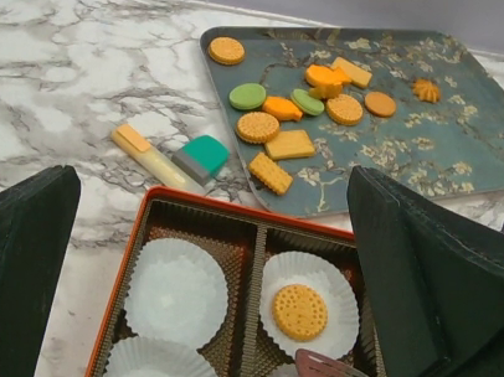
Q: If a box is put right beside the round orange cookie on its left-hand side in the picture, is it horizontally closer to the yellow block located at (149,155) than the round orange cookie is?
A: yes
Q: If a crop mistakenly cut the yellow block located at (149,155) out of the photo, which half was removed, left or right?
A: left
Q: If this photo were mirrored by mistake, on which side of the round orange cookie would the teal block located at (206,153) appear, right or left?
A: right
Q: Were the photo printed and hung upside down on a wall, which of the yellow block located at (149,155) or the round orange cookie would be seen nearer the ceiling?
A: the round orange cookie
